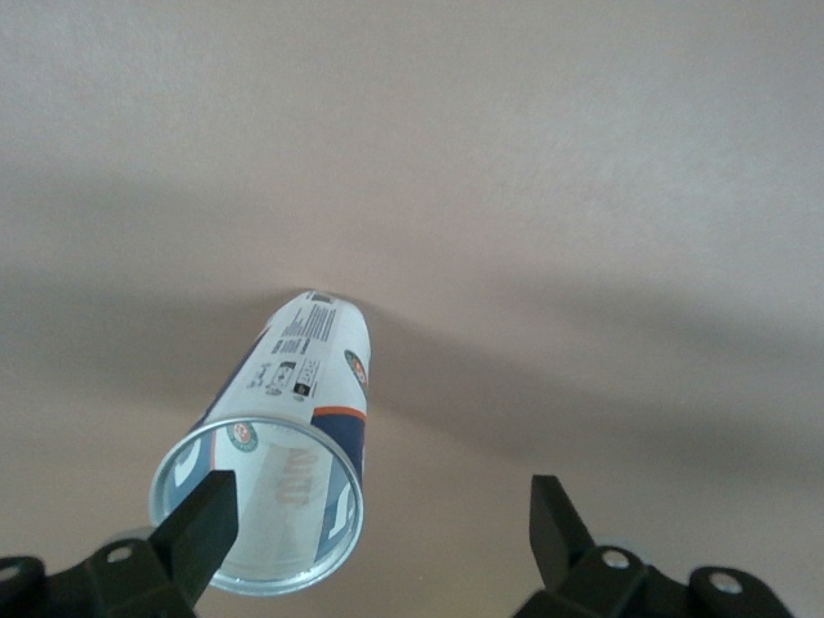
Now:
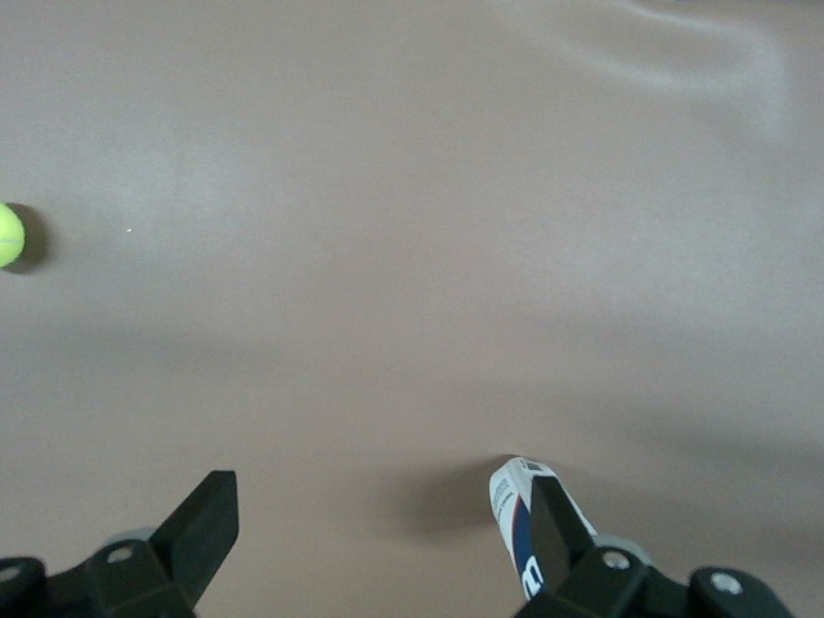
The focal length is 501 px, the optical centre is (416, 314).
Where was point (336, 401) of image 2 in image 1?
[39, 190]
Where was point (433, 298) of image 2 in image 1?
[182, 30]
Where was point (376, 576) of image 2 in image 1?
[124, 449]
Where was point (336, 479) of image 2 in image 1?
[52, 310]
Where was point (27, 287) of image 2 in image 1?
out of view
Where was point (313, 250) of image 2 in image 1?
out of view
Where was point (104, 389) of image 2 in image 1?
out of view
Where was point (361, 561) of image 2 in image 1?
[100, 429]
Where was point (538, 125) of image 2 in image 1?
out of view
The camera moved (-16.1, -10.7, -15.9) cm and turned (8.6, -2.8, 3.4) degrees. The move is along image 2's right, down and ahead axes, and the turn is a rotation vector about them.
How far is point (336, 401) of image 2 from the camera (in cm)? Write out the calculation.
Same point in image 1: (39, 190)
Lens distortion: small
Without the rotation = (39, 190) rotated by (-8.6, 2.8, -3.4) degrees = (79, 291)
Shift in x = 79 − 336 = -257 px
Pixels from centre = 79 − 416 = -337 px
Depth = (focal length × move right − pixels from centre × move ahead) ÷ shift = (501 × (-16.1) − (-337) × (-15.9)) ÷ (-257) = (-8066.1 − 5358.3) ÷ (-257) = -13424.4 ÷ (-257) = 52.2 cm
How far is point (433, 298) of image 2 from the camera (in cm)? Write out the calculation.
Same point in image 1: (182, 30)
Lens distortion: small
Without the rotation = (182, 30) rotated by (-8.6, 2.8, -3.4) degrees = (213, 139)
Shift in x = 213 − 433 = -220 px
Pixels from centre = 213 − 416 = -203 px
Depth = (focal length × move right − pixels from centre × move ahead) ÷ shift = (501 × (-16.1) − (-203) × (-15.9)) ÷ (-220) = (-8066.1 − 3227.7) ÷ (-220) = -11293.8 ÷ (-220) = 51.3 cm
